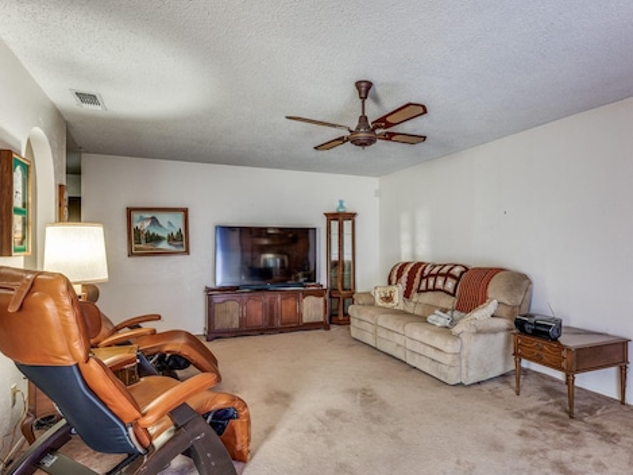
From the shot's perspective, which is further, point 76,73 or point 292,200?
point 292,200

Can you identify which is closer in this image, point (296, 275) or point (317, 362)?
point (317, 362)

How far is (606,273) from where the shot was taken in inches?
132

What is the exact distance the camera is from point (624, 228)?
10.6 ft

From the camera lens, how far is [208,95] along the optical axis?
10.7ft

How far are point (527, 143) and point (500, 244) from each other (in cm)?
112

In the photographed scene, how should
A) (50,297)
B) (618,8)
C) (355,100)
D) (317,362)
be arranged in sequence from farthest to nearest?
(317,362), (355,100), (618,8), (50,297)

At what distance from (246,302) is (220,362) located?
1.20 meters

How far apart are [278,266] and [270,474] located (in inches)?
147

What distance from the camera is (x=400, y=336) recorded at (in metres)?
4.23

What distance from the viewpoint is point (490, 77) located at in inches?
111

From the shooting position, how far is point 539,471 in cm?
223

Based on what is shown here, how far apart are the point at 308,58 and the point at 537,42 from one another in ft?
4.53

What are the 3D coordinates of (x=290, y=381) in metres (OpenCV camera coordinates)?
(-0.24, 1.37, 3.75)

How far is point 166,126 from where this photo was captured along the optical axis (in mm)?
4123

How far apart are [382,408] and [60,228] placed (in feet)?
8.93

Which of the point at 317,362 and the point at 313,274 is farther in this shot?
the point at 313,274

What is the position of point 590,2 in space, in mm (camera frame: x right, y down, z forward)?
(1352, -1158, 1935)

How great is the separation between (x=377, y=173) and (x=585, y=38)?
4.27 meters

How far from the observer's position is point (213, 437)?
6.76 ft

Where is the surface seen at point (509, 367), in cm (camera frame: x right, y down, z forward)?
(191, 129, 383)

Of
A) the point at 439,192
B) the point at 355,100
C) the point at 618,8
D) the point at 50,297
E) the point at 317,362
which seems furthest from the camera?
the point at 439,192

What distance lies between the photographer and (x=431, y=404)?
3.18 m
